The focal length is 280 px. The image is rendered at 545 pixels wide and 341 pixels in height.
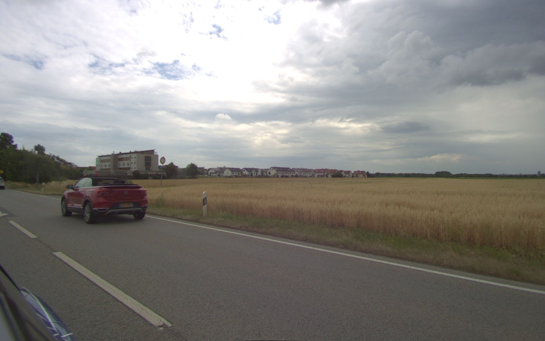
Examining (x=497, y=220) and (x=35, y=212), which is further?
(x=35, y=212)

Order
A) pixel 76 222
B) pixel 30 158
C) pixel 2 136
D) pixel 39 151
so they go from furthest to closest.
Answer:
pixel 2 136, pixel 30 158, pixel 39 151, pixel 76 222

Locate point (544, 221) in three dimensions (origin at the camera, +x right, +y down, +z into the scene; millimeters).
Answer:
(6094, 1110, 6250)

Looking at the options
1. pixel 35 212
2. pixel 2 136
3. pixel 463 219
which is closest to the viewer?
pixel 463 219

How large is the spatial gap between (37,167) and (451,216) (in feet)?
137

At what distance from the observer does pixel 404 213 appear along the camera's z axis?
23.7 ft

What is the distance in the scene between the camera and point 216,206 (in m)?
11.9

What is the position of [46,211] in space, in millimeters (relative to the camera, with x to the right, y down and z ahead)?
(-9801, 1803, 12513)

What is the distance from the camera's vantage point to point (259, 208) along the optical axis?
993 centimetres

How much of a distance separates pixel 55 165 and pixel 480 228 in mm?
42245

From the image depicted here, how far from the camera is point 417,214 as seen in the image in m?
6.98

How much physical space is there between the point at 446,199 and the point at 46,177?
4557 cm

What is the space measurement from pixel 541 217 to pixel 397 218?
3.07 m

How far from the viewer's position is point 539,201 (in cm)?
810

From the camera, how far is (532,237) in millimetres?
5634

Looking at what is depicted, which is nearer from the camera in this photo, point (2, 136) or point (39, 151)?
point (39, 151)

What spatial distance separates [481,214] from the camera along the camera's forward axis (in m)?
6.16

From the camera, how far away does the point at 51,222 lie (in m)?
9.25

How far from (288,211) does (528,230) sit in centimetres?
573

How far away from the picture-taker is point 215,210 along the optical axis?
1161cm

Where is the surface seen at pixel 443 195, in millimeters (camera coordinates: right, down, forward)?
(7087, 997, 11430)

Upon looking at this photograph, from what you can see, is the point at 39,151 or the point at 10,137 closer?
the point at 39,151

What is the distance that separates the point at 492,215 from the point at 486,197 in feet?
9.82
